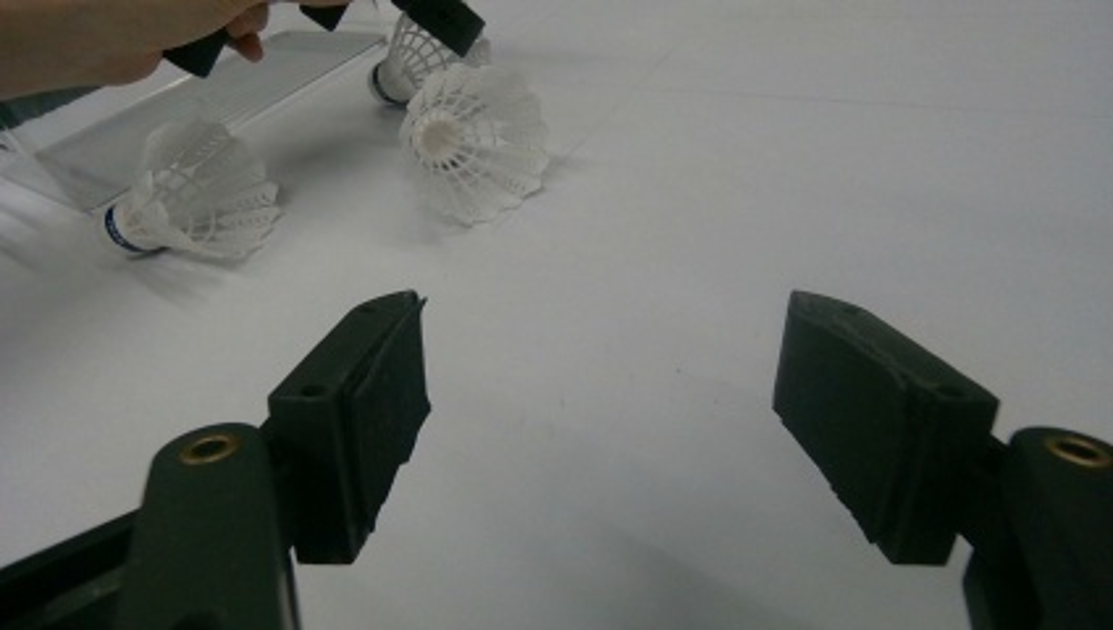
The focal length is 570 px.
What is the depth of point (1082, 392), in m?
0.143
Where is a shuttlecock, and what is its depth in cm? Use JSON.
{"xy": [473, 124], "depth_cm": 23.6}
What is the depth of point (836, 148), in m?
0.237
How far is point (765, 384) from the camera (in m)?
0.161
